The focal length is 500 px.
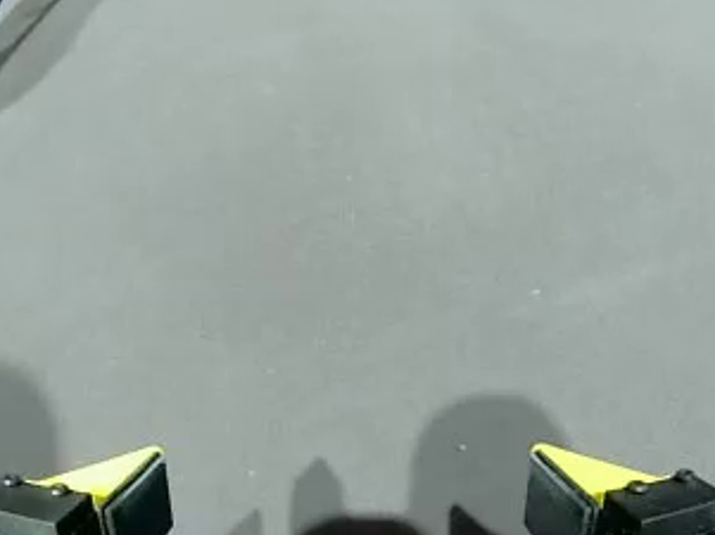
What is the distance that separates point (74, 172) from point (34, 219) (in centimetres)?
4.6

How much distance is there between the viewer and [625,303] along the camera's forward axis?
0.239m

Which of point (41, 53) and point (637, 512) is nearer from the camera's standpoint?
point (637, 512)

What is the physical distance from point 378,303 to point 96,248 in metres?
0.183

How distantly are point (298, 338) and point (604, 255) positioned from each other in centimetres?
17.0

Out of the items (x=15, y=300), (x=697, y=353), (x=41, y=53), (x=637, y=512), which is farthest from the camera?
(x=41, y=53)

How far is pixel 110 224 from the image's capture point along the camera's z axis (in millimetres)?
299

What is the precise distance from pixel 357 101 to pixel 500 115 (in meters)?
0.094

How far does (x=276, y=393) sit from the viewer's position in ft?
0.780

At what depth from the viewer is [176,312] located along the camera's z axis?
0.264 m

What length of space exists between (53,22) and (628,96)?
582 millimetres

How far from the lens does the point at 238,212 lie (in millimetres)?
291

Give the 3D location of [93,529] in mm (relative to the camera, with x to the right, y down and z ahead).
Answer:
(-48, 47, 74)

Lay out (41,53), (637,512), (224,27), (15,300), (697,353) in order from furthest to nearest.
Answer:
(41,53) → (224,27) → (15,300) → (697,353) → (637,512)

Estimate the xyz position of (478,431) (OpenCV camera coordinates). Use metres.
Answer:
(0.056, 0.075, 0.219)

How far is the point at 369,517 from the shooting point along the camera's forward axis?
0.205 meters

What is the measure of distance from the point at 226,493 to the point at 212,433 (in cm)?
3.1

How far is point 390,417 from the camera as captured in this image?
22.7 centimetres

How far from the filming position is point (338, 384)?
0.778 feet

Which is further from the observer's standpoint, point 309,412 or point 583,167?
point 583,167

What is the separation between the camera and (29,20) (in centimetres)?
47.2

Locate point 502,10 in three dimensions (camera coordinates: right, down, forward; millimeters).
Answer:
(119, -210, 363)

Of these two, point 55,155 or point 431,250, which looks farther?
point 55,155
